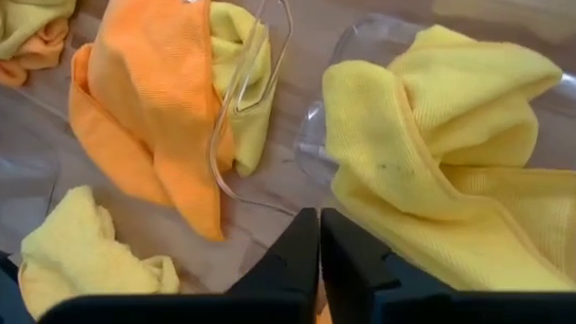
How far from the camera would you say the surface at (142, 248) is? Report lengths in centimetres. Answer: 39 cm.
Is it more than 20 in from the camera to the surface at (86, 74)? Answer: Nope.
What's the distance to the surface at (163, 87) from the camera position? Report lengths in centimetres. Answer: 30 cm.
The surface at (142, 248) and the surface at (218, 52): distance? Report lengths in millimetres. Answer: 237 mm.
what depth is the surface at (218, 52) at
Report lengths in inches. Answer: 12 in.
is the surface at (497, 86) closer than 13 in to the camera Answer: Yep.
